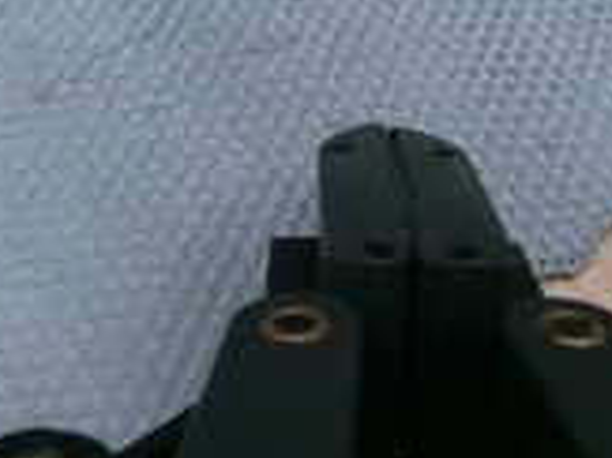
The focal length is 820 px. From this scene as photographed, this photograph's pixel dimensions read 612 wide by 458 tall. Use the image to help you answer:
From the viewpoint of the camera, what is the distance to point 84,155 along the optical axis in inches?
4.19

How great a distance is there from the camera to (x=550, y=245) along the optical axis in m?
0.104

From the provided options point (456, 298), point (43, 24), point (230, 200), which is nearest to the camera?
point (456, 298)

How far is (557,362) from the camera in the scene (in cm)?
6.6

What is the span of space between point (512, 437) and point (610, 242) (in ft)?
0.171

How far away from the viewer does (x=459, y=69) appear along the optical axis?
0.121m

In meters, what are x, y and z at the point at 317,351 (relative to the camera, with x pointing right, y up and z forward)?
(0.001, -0.010, 0.068)

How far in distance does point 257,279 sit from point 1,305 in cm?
3.0

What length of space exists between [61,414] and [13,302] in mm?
15

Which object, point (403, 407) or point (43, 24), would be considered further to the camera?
point (43, 24)

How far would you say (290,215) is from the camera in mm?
100

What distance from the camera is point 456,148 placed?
3.81 inches

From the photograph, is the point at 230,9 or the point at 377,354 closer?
the point at 377,354

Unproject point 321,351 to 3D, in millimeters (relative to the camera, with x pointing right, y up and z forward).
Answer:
(1, -10, 68)

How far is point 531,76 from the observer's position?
0.128m

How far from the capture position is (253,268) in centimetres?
9.8

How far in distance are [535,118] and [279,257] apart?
0.184 ft

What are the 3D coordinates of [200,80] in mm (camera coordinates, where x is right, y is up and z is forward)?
(-15, 21, 114)

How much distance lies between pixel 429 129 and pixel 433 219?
0.096 ft

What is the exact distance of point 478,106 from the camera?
0.383 feet

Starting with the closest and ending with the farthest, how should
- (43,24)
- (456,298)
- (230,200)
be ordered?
(456,298) < (230,200) < (43,24)

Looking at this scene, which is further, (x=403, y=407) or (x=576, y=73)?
(x=576, y=73)
